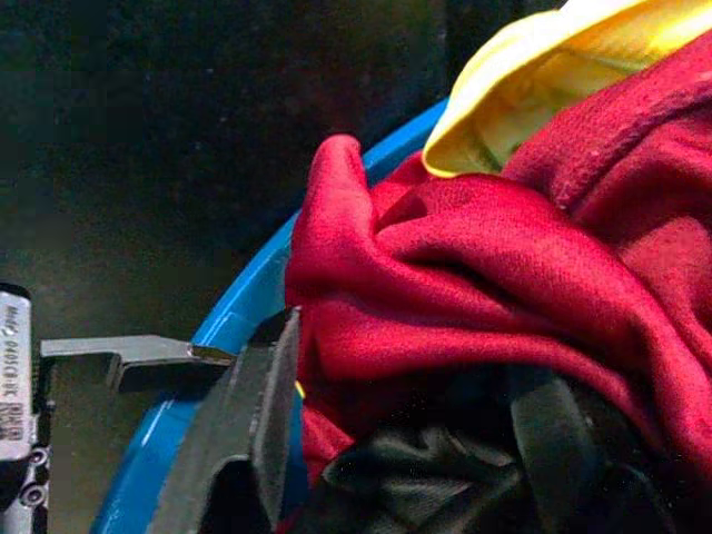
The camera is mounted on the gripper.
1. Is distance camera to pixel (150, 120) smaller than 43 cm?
yes
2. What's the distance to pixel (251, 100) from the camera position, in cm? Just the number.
19.3
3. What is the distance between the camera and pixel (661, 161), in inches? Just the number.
3.0
